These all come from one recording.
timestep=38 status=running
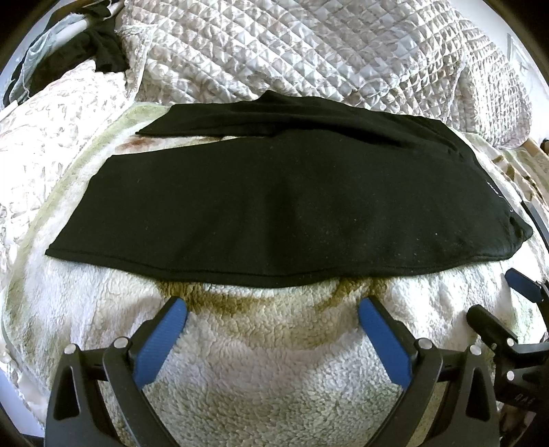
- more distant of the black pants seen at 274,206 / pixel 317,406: the black pants seen at 274,206
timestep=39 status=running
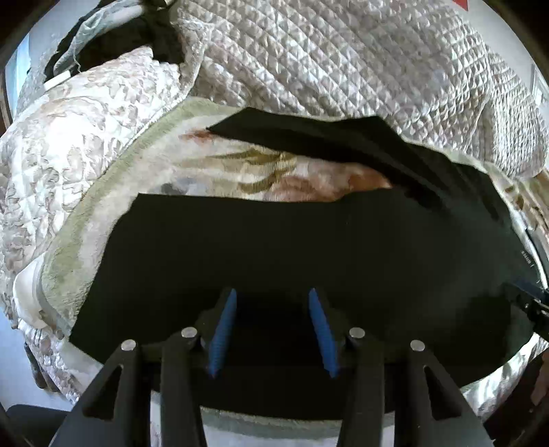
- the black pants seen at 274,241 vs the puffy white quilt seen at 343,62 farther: the puffy white quilt
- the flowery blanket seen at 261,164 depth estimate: 24.8 cm
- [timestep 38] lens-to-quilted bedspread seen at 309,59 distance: 30.9 cm
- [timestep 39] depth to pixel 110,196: 17.8 cm
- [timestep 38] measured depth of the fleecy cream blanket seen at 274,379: 8.2 cm
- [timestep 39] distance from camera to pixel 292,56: 32.7 cm
